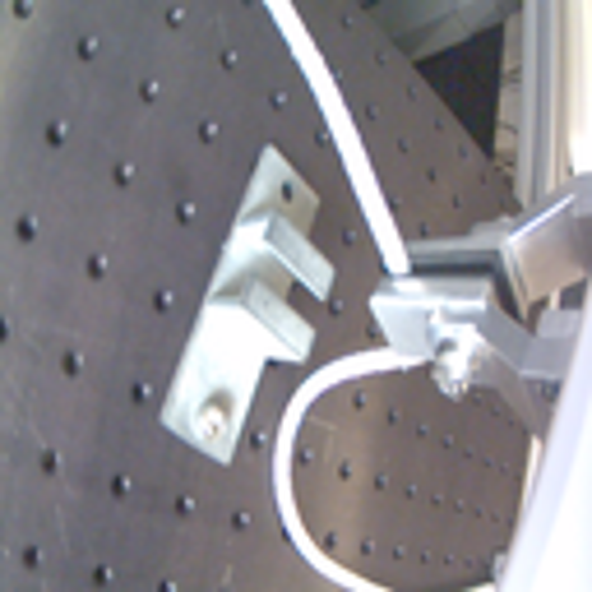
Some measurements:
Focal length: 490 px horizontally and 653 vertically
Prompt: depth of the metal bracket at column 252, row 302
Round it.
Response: 6 in.

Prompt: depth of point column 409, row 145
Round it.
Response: 10 in.

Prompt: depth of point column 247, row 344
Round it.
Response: 7 in.

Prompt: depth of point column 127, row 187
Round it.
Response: 6 in.

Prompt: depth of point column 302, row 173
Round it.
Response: 8 in.

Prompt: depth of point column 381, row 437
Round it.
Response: 9 in.

